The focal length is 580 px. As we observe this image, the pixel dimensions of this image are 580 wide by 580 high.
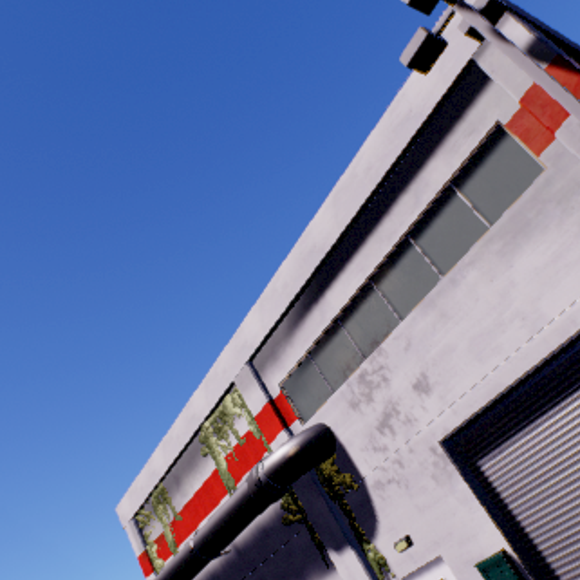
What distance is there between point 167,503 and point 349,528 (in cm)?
963

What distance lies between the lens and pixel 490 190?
12.5 meters

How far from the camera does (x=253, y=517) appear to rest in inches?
658

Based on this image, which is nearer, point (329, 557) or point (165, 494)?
point (329, 557)

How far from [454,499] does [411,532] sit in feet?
5.31

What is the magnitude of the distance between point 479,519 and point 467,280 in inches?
206

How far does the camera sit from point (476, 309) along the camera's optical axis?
1253 cm

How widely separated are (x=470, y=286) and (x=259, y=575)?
11.8 m

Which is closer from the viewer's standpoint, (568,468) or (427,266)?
(568,468)

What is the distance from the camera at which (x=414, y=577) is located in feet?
44.8

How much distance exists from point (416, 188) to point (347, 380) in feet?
16.6

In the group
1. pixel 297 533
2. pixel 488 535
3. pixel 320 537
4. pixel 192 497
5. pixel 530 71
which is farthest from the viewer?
pixel 192 497

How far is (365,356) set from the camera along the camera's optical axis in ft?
48.7

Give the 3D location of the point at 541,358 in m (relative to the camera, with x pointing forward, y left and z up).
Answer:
(11.52, -4.91, -1.42)

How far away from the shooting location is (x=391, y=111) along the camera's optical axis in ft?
45.4

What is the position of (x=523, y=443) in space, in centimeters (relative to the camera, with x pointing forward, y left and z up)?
(1204, -486, -328)

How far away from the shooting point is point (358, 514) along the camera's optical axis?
1485 cm

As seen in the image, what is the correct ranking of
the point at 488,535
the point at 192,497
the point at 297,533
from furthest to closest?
the point at 192,497, the point at 297,533, the point at 488,535

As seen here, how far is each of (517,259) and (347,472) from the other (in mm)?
7021

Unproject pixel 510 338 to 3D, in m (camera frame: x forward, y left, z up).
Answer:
(11.97, -4.46, -1.07)

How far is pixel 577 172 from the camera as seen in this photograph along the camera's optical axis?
439 inches

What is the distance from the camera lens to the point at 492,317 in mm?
12264

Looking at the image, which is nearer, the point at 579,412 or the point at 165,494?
the point at 579,412
